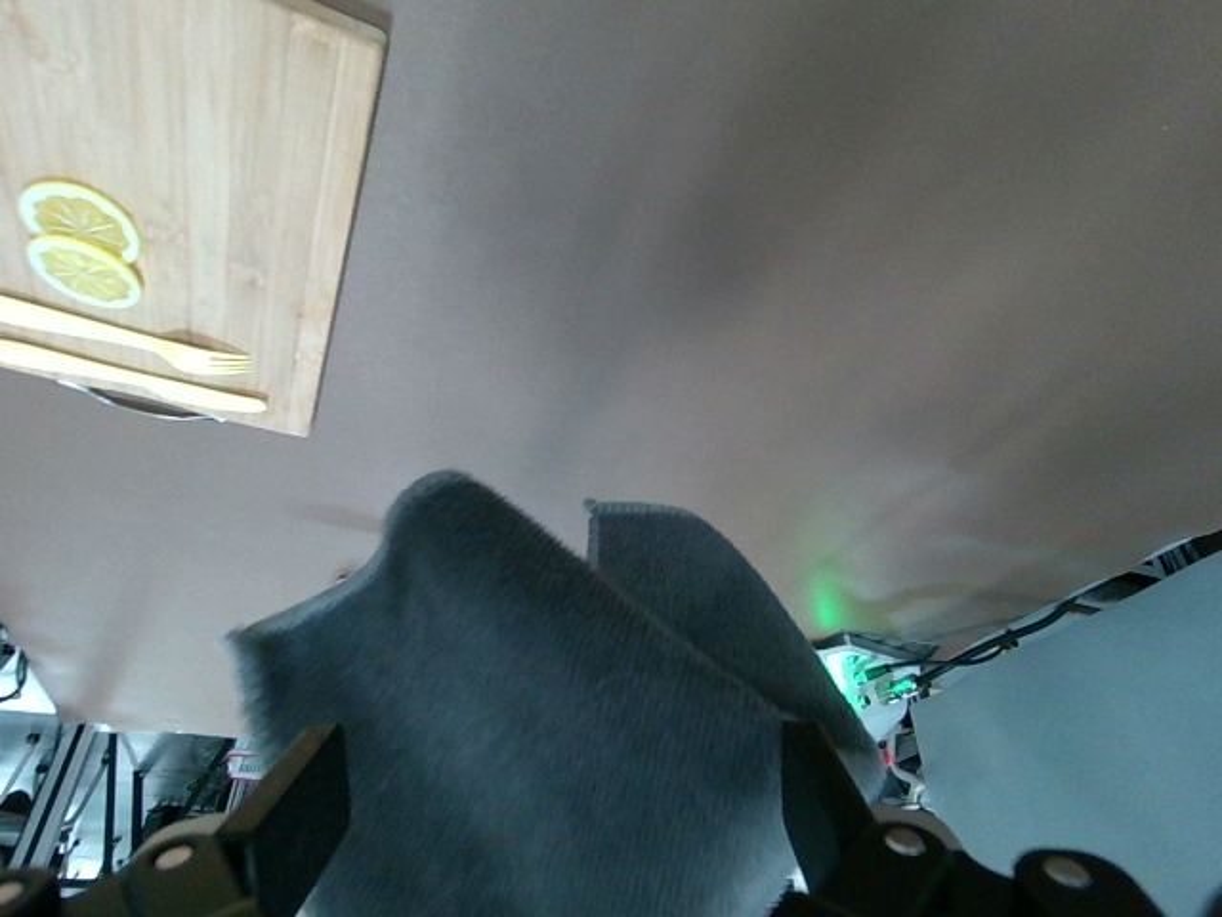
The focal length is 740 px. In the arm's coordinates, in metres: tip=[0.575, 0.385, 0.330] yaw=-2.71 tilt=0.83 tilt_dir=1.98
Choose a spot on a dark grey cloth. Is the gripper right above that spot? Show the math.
Dark grey cloth: at (558, 759)
Where the gripper would land: (598, 35)
Offset right in the image ≈ -0.003 m
Offset up in the image ≈ -0.017 m
Image right, in the arm's axes = (cos(yaw), sin(yaw)) = (cos(-2.71), sin(-2.71)) = (-0.908, -0.418)
Image up, in the arm's axes = (-sin(yaw), cos(yaw)) = (0.418, -0.908)
Move = offset right · image right + offset up · image up = -0.003 · (-0.908, -0.418) + (-0.017) · (0.418, -0.908) = (-0.004, 0.017) m
Target = tip + move = (0.575, 0.385) + (-0.004, 0.017) = (0.571, 0.402) m
Length of the move = √((-0.004)² + 0.017²) = 0.017 m
Lined up (within 0.02 m)? 0.017 < 0.02, so yes
